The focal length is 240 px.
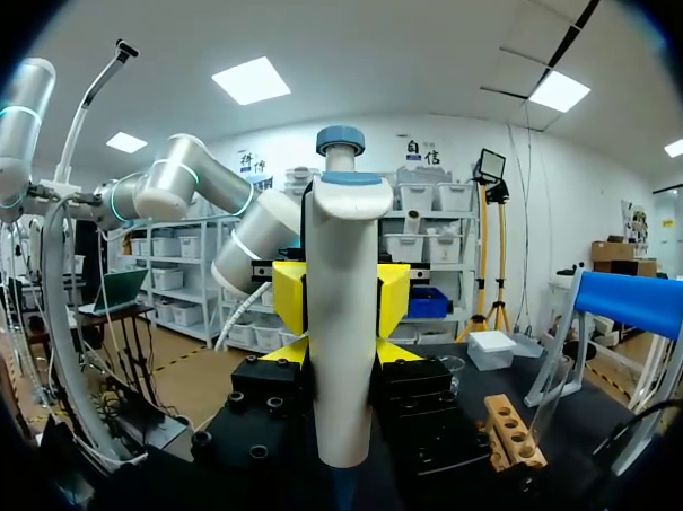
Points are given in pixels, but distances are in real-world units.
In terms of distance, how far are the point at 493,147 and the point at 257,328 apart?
3.141 meters

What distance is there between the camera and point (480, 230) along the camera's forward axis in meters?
1.664

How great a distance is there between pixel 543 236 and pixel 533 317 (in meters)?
0.939

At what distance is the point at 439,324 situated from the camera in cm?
210.2

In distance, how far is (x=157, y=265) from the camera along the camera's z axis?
273.3cm

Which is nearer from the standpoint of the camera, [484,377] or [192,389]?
[484,377]

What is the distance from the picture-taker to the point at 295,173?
200.6 centimetres

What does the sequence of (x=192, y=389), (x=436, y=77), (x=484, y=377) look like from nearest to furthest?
(x=484, y=377), (x=192, y=389), (x=436, y=77)

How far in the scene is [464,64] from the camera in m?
1.320

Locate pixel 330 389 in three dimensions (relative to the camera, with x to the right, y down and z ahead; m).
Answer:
(-0.004, 0.049, 0.078)

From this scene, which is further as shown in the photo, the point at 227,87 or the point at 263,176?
the point at 263,176

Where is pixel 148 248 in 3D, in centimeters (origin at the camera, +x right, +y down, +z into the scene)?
(-264.9, -8.4, 247.6)

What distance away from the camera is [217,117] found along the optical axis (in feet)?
7.410

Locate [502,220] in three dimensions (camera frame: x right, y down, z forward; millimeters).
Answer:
(1406, -302, 1717)

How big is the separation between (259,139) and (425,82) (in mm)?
2073

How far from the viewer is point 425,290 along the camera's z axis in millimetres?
2232

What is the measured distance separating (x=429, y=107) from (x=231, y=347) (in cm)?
339.7

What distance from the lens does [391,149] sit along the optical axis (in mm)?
2335

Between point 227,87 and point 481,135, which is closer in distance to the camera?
point 227,87

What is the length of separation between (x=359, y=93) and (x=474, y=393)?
2509 mm

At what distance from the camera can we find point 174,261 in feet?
7.448

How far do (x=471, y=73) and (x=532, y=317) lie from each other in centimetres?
261.5

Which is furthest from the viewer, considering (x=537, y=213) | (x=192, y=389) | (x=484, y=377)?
(x=537, y=213)
